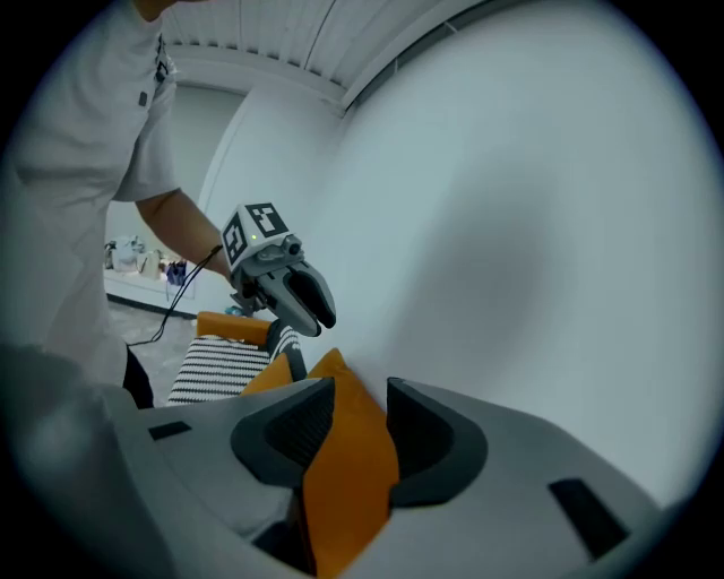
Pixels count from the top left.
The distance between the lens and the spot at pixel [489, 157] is 241 millimetres.
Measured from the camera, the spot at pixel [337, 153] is 1371 millimetres away.
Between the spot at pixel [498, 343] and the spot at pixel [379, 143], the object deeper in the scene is the spot at pixel [379, 143].
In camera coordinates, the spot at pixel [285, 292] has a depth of 201 millimetres.
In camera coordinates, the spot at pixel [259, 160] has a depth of 1212 millimetres.
